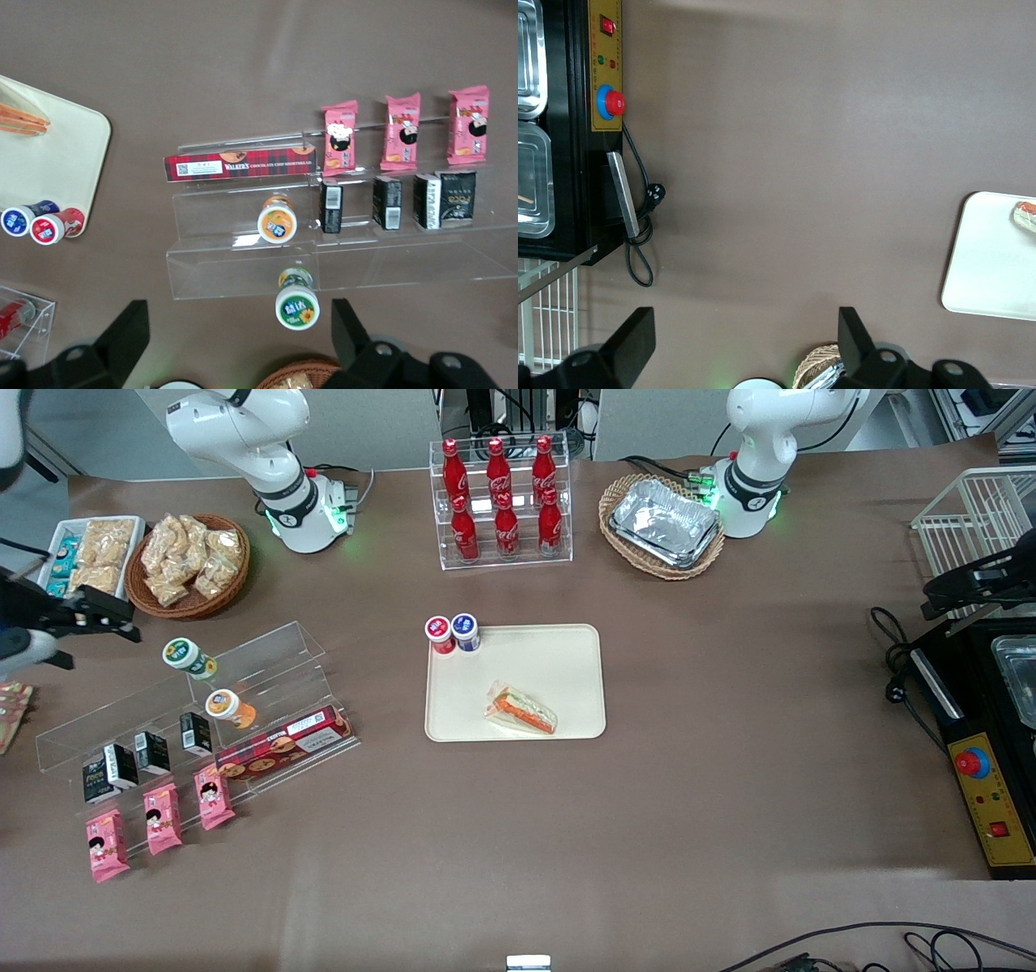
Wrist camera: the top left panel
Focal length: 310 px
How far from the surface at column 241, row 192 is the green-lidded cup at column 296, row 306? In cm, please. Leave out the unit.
27
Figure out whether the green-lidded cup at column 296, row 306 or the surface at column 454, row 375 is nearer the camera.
surface at column 454, row 375
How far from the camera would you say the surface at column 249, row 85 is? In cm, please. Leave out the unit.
57
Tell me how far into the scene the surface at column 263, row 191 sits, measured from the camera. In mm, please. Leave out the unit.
593
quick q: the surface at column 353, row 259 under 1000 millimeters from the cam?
yes
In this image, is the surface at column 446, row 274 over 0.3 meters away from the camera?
yes
